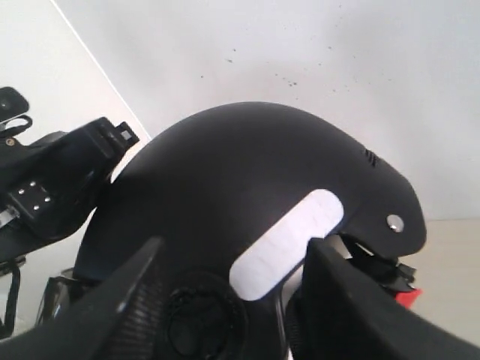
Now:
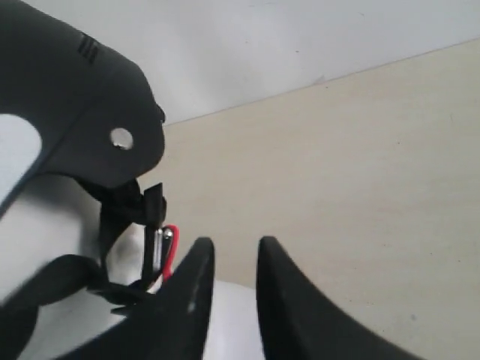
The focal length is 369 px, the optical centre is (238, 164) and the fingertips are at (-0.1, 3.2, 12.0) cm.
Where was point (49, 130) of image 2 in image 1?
[348, 205]
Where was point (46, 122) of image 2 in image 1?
[346, 199]
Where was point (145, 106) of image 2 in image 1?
[412, 204]
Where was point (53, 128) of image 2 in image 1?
[350, 204]
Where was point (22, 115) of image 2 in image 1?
[332, 192]
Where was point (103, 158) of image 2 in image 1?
[381, 234]
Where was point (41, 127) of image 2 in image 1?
[343, 202]
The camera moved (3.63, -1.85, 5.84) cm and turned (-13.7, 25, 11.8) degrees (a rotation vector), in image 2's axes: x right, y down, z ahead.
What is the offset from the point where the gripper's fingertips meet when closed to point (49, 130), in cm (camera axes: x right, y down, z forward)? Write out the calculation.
In image 1: (348, 205)
Lens distortion: small
Corrected for the turn = (348, 205) rotated by (13.7, -25, -11.8) degrees = (181, 109)
Disparity in x = 181 - 49 = 132 px
Pixels from centre = 181 - 238 = -57 px
Depth = (focal length * move right - pixels from centre * move ahead) / disparity = (369 * 3.63 - (-57) * 5.84) / 132 = (1339.47 - (-332.88)) / 132 = 1672.35 / 132 = 12.7 cm
Right of the camera = (x - centre x) * depth / focal length = (49 - 238) * 12.7 / 369 = -6.5 cm
Down from the camera = (y - centre y) * depth / focal length = (130 - 164) * 12.7 / 369 = -1.2 cm
From the fingertips = (right, down, depth) - fingertips = (-6.5, -1.2, 12.7) - (-0.1, 3.2, 12.0) = (-6.4, -4.4, 0.7) cm
Between the fingers? no
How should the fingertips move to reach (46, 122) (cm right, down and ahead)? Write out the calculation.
In image 1: (346, 199)
Lens distortion: small
Corrected for the turn = (346, 199) rotated by (13.7, -25, -11.8) degrees = (178, 104)
Disparity in x = 178 - 46 = 132 px
Pixels from centre = 178 - 238 = -60 px
Depth = (focal length * move right - pixels from centre * move ahead) / disparity = (369 * 3.63 - (-60) * 5.84) / 132 = (1339.47 - (-350.4)) / 132 = 1689.87 / 132 = 12.8 cm
Right of the camera = (x - centre x) * depth / focal length = (46 - 238) * 12.8 / 369 = -6.7 cm
Down from the camera = (y - centre y) * depth / focal length = (122 - 164) * 12.8 / 369 = -1.5 cm
From the fingertips = (right, down, depth) - fingertips = (-6.7, -1.5, 12.8) - (-0.1, 3.2, 12.0) = (-6.6, -4.7, 0.8) cm
Between the fingers? no
